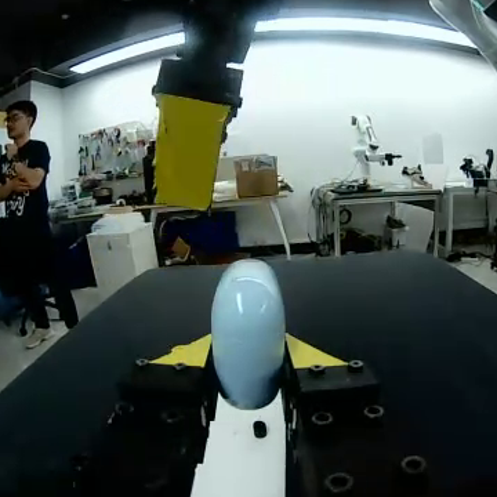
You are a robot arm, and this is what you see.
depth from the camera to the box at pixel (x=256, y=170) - 2.4 metres.
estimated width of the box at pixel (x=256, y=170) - 0.3 metres.
